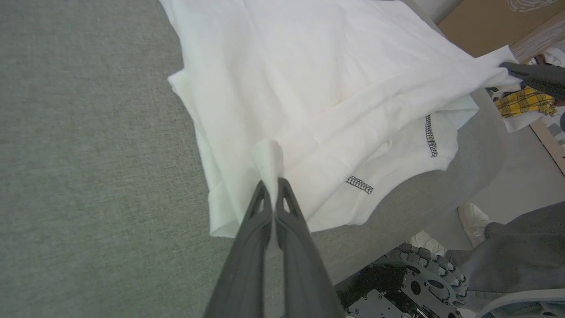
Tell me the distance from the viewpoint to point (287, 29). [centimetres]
17.9

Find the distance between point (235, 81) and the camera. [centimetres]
13.7

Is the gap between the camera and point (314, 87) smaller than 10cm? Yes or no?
No

